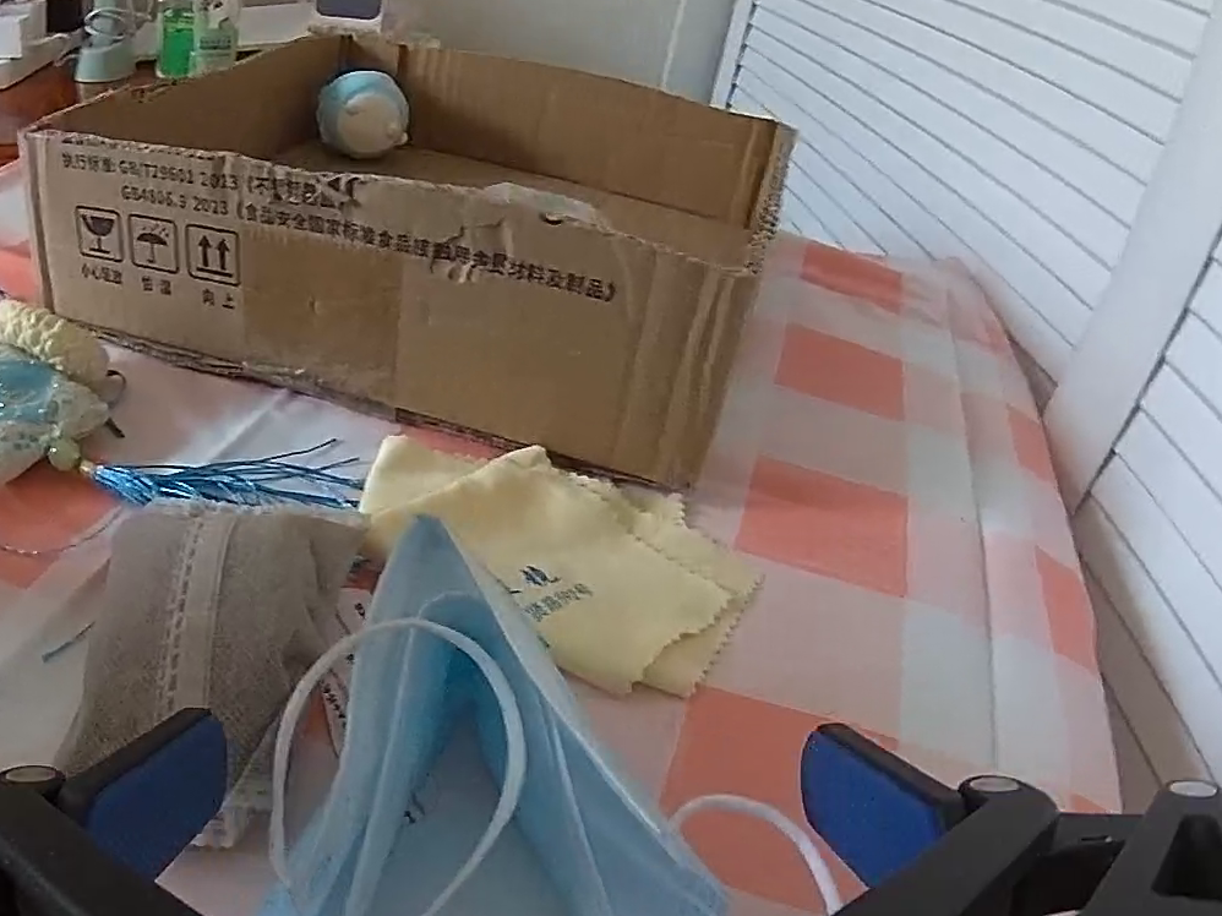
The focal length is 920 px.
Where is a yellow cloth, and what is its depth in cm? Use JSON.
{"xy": [631, 599], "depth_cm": 24.0}
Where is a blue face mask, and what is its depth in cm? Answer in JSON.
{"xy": [440, 863], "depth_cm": 17.5}
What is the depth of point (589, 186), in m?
0.469
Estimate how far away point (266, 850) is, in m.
0.173
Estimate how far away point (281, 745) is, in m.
0.176
